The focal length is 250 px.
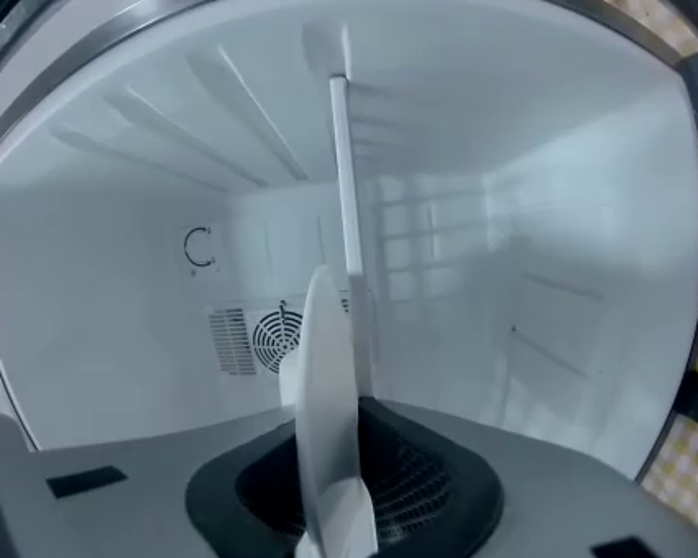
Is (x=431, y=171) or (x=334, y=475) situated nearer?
(x=334, y=475)

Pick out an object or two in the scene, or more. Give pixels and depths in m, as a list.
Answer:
- plate (324, 386): 0.086 m

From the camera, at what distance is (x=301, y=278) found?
0.269 m

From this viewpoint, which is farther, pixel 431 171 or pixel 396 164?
pixel 431 171

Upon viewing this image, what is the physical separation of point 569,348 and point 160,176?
1.136 ft

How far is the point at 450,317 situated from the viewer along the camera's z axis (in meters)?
0.273

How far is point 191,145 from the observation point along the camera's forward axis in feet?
0.400

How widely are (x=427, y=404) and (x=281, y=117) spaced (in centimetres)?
32.8

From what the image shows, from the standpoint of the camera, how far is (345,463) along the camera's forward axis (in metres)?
0.085

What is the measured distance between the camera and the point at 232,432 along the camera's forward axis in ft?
0.221

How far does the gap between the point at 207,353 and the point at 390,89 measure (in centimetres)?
33.1

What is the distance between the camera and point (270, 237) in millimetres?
263

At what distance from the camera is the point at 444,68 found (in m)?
0.080

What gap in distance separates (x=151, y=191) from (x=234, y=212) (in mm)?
90

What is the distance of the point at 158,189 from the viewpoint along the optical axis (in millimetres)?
183

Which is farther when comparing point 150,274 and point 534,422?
point 150,274

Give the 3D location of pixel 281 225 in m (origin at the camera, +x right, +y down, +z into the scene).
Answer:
(-0.072, -0.057, 0.260)

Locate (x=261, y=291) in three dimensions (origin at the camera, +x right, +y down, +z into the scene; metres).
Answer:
(-0.098, 0.014, 0.273)
